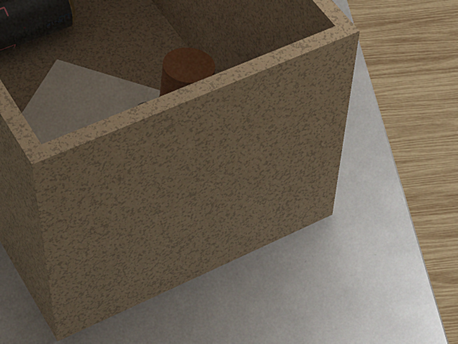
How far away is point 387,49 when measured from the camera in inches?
82.57

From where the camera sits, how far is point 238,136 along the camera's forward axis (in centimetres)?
93.9

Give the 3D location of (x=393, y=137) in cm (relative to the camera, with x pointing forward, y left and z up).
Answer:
(197.5, -25.6, 5.3)

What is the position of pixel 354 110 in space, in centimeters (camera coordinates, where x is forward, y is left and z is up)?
(117.3, -11.6, 5.7)

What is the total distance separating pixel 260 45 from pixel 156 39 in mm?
185

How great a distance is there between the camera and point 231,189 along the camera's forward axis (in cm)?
98.5

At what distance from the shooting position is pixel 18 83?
1.178 metres

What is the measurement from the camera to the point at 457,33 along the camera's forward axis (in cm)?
212.5

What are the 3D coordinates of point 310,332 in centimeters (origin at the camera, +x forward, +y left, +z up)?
(102.0, -6.6, -12.8)

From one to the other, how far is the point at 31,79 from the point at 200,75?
0.697 feet

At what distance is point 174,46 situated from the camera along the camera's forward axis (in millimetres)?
1214

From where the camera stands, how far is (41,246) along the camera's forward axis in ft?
3.013

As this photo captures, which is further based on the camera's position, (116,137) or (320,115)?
(320,115)

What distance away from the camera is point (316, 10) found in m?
0.945

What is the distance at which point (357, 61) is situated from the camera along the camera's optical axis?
1.212m

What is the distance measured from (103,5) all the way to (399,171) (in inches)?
31.58

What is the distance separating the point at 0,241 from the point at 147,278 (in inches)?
5.54

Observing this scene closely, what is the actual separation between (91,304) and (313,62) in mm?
260

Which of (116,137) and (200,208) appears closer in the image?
(116,137)

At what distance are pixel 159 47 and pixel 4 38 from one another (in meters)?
0.147
